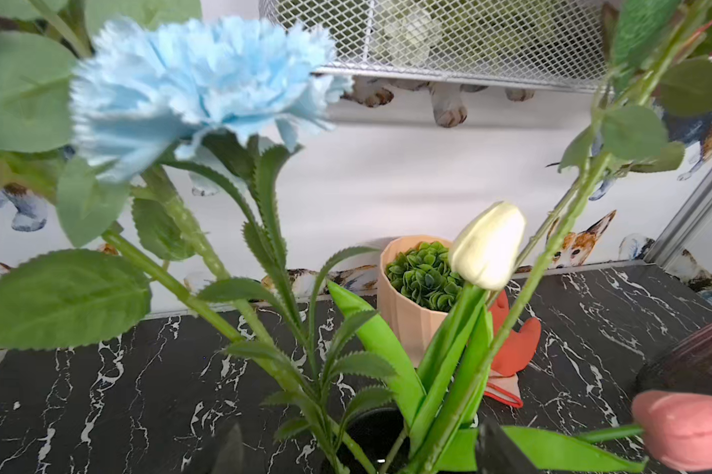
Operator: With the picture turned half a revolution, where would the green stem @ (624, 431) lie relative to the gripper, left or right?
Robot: left
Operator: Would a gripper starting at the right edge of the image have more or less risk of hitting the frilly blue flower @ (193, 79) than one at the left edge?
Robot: less
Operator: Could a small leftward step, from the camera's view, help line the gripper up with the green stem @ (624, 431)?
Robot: no
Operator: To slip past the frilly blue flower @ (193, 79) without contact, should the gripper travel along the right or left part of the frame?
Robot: right
